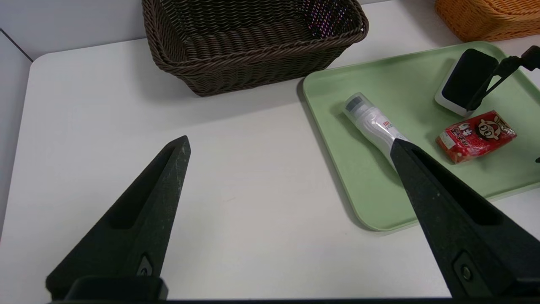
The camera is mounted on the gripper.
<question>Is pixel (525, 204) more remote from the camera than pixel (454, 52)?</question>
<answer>No</answer>
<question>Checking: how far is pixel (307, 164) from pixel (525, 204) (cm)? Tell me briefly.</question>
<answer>My estimate is 29.8 centimeters.</answer>
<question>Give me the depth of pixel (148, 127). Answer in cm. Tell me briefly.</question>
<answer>Looks like 40.6 centimeters.</answer>
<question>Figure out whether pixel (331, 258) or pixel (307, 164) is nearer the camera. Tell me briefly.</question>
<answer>The nearer one is pixel (331, 258).</answer>
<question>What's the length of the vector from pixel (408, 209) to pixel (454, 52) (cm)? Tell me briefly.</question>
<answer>Roughly 33.6 centimeters in a straight line.</answer>
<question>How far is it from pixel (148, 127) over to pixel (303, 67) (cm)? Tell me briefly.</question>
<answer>Approximately 25.4 centimeters.</answer>
